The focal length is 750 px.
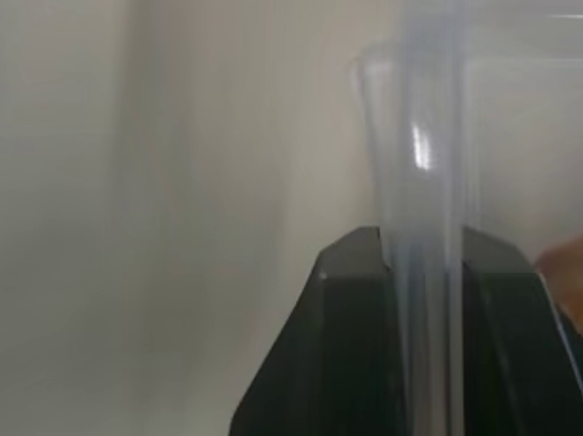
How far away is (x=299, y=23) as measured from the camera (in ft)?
0.380

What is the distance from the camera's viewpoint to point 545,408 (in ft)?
0.202

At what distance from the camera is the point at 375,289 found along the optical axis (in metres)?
0.072

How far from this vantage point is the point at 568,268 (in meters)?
0.106

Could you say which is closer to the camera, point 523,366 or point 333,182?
point 523,366

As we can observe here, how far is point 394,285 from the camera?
7.3 cm

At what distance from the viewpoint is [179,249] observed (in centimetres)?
11.9

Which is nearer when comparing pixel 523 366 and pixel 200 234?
pixel 523 366

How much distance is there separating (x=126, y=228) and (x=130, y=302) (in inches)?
0.45

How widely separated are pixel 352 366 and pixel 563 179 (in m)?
0.060

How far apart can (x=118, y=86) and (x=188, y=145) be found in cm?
1.5

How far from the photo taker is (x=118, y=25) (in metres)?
0.121

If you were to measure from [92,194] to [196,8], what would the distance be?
34 millimetres

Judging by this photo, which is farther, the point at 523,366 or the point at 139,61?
the point at 139,61

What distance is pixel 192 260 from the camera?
4.68 inches

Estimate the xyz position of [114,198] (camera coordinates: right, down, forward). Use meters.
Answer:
(-0.027, -0.003, 0.119)

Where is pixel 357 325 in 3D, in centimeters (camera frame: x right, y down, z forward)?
(0.6, 1.0, 6.9)

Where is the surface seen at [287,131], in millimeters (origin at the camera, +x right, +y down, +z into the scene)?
(0, -13, 116)

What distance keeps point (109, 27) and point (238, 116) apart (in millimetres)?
26

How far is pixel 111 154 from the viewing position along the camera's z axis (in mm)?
119
